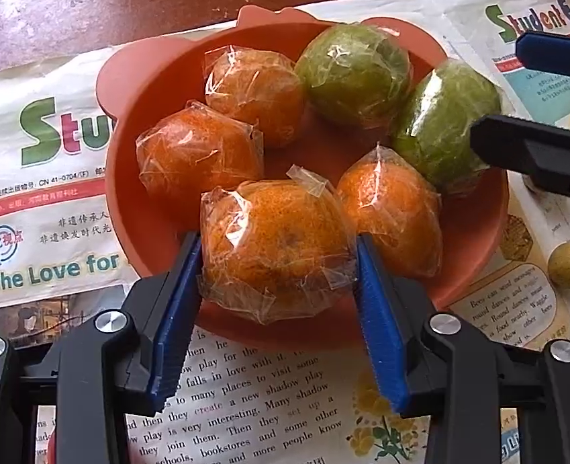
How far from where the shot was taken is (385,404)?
0.14 metres

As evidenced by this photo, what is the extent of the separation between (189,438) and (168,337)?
0.227 feet

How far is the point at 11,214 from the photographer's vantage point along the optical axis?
0.14 metres

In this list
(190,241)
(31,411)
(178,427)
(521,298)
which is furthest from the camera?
(521,298)

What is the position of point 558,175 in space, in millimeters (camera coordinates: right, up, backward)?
(77, 12, -98)

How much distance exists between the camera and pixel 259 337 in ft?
0.39

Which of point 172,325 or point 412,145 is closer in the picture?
point 172,325

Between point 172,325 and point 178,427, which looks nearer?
point 172,325

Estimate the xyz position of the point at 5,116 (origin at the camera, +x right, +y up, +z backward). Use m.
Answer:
(-0.125, 0.045, -0.148)

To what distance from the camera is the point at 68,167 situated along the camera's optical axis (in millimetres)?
149

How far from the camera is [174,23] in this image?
18.9cm

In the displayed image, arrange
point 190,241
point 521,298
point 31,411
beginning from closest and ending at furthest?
point 31,411 → point 190,241 → point 521,298

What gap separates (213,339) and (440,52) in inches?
6.42

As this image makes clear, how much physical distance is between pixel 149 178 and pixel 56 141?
62 millimetres

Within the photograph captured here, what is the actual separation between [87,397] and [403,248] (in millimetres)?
98

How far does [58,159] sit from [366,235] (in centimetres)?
12.3

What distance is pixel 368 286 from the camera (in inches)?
4.00

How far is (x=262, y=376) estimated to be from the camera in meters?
0.14

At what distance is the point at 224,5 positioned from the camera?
0.20m

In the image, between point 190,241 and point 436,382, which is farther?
point 190,241

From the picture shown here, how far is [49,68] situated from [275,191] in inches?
5.27

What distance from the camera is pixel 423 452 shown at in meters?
0.14

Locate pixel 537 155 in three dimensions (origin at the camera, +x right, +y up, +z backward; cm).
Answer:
(7.4, 1.9, -10.4)
